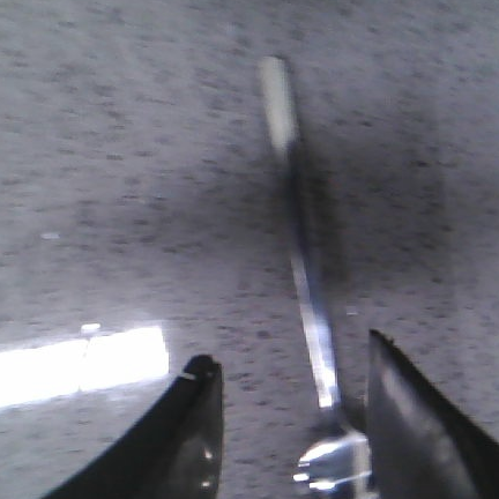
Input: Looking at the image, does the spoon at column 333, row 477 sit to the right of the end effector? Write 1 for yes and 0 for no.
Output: 1
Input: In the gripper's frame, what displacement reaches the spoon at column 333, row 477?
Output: right: 1.4 cm, down: 9.6 cm, forward: 8.0 cm
